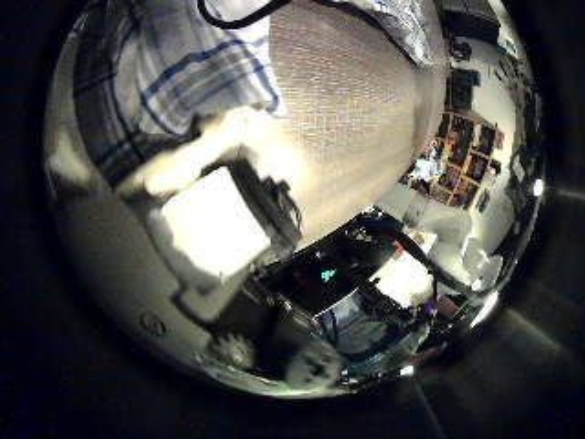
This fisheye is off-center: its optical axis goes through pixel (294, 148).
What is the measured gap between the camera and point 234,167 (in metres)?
0.075

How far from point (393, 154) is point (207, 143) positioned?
0.742 feet

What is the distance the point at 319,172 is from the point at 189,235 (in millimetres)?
93

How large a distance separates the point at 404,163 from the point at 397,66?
192 millimetres

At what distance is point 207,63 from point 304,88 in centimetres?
5.5

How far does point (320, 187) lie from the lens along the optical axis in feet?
0.381

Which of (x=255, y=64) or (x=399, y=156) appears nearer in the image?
(x=255, y=64)

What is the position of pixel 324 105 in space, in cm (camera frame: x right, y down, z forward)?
(2.0, -2.9, 9.1)

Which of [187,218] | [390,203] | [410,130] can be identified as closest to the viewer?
[187,218]

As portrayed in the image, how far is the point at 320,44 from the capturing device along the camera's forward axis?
7.5 cm

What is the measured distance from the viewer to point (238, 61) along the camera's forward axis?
0.187 ft

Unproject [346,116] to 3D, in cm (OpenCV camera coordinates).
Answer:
(4.1, -2.5, 10.5)

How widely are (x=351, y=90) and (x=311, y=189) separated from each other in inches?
3.38

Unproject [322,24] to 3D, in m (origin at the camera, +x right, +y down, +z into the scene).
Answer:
(0.018, -0.082, 0.071)

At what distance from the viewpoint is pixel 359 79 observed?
100 mm

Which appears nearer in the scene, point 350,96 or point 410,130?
point 350,96

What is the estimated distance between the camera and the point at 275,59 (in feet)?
0.217

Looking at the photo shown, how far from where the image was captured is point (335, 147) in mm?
109

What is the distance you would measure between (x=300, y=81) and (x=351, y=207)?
159mm

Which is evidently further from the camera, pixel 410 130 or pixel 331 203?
pixel 410 130

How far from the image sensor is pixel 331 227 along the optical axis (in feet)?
0.506

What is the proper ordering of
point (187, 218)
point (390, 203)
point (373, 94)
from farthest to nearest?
1. point (390, 203)
2. point (373, 94)
3. point (187, 218)

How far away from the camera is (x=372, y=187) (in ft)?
0.567
